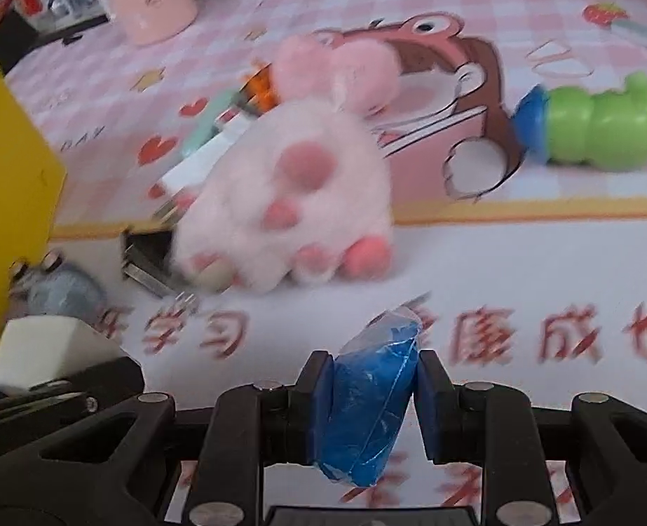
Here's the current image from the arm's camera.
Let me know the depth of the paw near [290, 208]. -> ~8.7 inches
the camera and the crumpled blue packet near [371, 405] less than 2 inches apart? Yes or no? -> No
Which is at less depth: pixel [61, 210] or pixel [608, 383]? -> Pixel [608, 383]
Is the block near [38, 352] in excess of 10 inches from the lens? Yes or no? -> No
